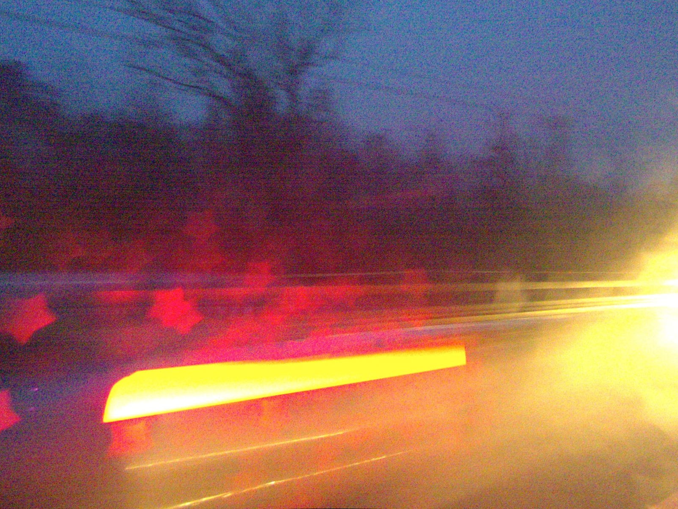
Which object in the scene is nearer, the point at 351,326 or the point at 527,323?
the point at 351,326

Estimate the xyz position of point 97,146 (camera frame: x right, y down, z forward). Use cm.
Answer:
(-1061, -456, 1838)

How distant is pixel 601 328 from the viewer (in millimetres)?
9309

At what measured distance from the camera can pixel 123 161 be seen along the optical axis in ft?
72.3

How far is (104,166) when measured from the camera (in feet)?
67.7

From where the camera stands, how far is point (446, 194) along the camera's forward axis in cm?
4578

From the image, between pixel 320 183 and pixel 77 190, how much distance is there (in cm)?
1275

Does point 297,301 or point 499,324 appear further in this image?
point 499,324

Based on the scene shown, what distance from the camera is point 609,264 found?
3582 cm

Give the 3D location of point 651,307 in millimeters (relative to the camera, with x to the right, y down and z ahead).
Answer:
(10484, 1707, 13995)

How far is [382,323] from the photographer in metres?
2.48

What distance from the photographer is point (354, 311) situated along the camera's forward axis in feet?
8.22

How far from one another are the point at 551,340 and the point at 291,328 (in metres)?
7.21

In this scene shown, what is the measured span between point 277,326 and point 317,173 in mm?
23107

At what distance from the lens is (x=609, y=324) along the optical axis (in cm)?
958

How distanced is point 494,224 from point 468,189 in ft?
68.4

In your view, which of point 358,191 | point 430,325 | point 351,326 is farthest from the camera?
point 358,191

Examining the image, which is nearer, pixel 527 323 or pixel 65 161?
pixel 527 323

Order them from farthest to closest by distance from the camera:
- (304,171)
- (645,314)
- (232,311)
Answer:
(304,171), (645,314), (232,311)

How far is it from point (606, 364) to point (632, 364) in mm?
370

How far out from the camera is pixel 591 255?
1383 inches

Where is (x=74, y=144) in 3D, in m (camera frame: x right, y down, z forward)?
(-10.76, -4.29, 16.99)

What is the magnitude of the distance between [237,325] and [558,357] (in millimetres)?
5857
